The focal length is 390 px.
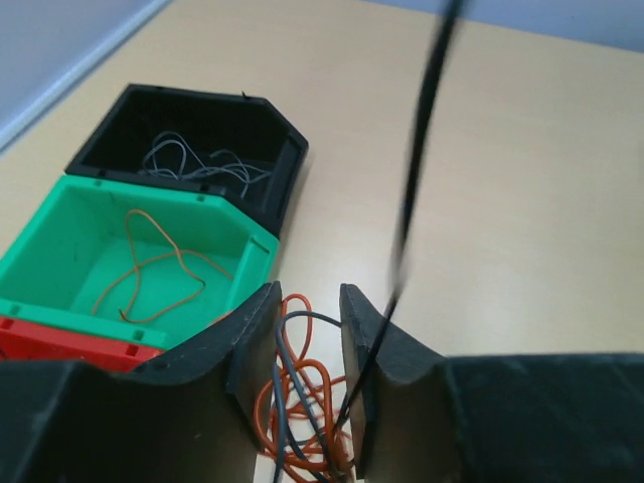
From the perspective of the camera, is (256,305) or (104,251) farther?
(104,251)

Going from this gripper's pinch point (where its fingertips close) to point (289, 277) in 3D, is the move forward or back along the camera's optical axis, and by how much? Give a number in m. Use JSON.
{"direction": "forward", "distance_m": 0.207}

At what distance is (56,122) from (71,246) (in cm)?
23.3

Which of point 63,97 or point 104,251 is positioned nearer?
point 104,251

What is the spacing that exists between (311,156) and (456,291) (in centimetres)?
21.0

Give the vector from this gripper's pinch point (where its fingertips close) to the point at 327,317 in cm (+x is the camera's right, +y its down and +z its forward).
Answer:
(0.8, 4.3, 18.5)

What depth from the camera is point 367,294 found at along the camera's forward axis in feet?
1.137

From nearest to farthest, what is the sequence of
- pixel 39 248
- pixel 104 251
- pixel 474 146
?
1. pixel 39 248
2. pixel 104 251
3. pixel 474 146

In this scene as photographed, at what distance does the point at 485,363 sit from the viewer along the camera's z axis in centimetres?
3.4

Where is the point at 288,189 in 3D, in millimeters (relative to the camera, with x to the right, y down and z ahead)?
(-34, -53, 363)

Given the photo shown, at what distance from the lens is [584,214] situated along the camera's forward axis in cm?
39.1

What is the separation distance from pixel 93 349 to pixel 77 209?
0.141 m

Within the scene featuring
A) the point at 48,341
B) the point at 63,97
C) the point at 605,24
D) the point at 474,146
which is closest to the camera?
the point at 48,341

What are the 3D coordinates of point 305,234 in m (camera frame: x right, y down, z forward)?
(-0.019, -0.012, 0.380)

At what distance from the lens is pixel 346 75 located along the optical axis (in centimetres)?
51.1

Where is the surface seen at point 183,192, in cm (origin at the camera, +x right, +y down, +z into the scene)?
(-11.0, -4.2, 30.6)

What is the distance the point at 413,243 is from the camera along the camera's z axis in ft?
1.230

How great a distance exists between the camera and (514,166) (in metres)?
0.426

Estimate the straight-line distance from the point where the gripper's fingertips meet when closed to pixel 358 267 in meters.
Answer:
0.215

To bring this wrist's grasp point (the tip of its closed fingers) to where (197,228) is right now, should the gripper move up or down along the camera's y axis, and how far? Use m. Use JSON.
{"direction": "up", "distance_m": 0.032}

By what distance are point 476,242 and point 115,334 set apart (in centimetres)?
31.1

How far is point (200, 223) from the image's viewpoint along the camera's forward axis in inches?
12.70

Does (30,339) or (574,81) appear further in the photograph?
(574,81)

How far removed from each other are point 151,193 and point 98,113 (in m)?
0.253

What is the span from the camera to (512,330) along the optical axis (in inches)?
12.94

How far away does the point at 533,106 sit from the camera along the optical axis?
0.478 metres

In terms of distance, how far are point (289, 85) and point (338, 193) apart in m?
0.188
